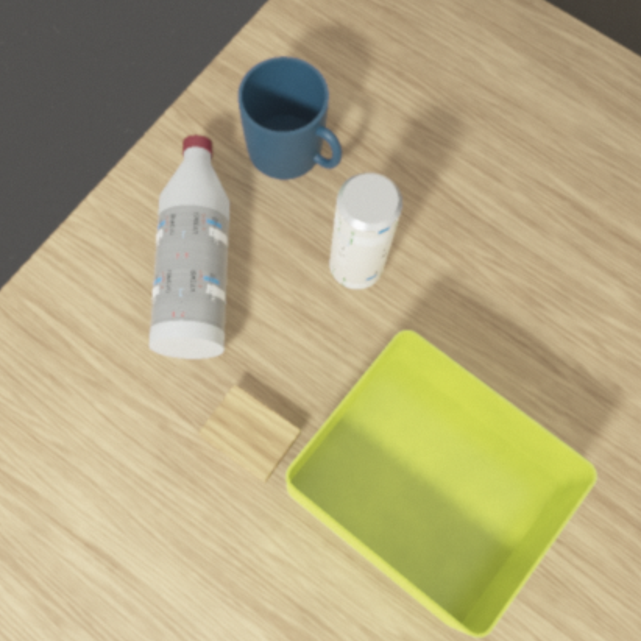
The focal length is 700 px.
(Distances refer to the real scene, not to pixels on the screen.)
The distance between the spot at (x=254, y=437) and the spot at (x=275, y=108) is 34.4 centimeters.
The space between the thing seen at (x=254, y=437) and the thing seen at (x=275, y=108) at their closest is 22.2 centimeters.
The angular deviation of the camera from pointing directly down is 19 degrees.
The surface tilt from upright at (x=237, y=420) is 90 degrees.
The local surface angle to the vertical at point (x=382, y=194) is 90 degrees.
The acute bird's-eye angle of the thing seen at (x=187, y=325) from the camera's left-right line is 90 degrees.
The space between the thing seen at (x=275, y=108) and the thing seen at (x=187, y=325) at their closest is 3.1 centimeters.
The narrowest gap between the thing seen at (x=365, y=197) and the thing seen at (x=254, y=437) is 14.3 centimeters.
